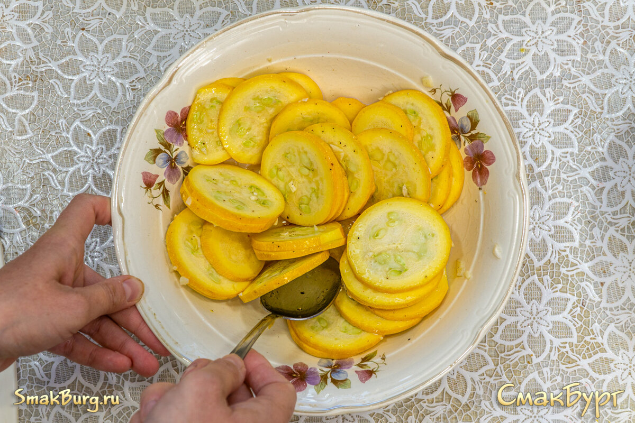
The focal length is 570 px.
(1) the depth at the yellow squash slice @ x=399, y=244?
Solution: 341 mm
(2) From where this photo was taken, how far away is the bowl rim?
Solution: 345 mm
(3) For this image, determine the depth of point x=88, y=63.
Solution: 406 mm
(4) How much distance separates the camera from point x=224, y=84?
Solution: 359 mm
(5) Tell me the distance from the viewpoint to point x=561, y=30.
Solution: 402 mm
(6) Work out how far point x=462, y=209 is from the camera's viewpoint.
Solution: 366 mm
